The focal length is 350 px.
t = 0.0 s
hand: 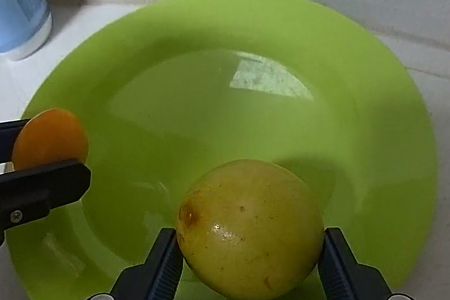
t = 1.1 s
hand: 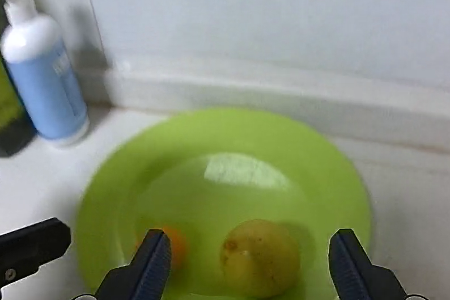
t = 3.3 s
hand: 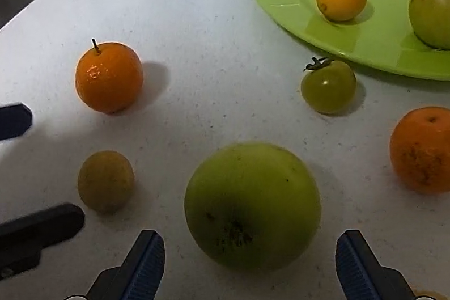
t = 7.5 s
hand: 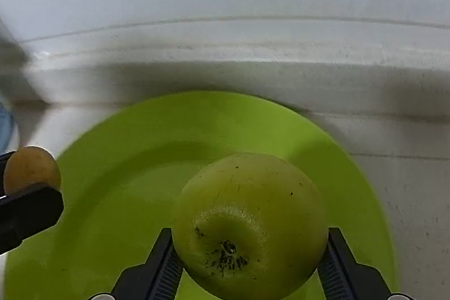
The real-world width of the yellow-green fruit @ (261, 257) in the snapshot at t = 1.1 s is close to 47 mm.
